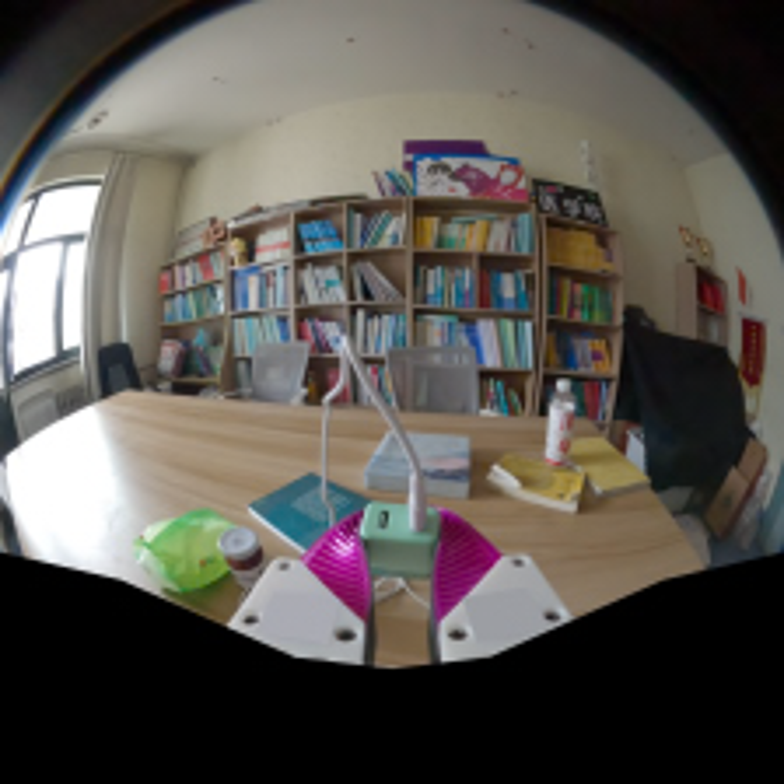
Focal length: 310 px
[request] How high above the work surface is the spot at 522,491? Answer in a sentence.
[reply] It's 0.016 meters up.
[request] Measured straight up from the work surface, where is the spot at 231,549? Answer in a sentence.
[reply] It's 0.090 meters up.
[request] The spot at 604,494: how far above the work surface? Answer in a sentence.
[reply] It's 0.000 meters up.
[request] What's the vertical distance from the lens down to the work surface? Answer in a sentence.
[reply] It's 0.363 meters up.
